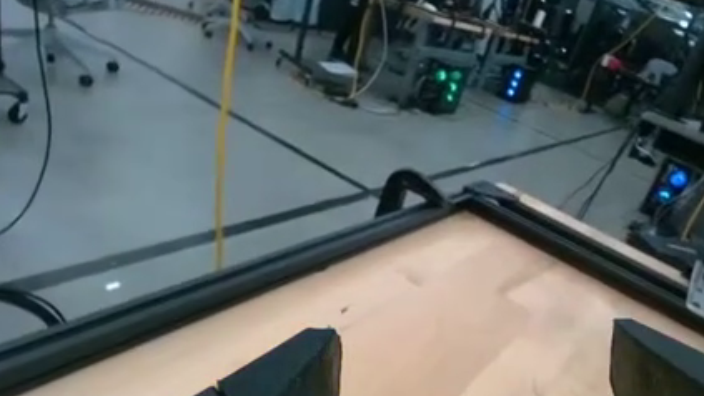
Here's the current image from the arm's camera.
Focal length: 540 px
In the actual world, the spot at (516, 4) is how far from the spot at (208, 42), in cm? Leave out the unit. 288.0
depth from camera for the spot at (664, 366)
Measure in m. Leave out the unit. 0.078
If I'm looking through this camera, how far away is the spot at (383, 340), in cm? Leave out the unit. 38.7
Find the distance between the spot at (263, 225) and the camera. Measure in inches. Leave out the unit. 90.4
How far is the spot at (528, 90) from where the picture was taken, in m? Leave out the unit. 5.637
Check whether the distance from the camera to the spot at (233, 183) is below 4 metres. yes
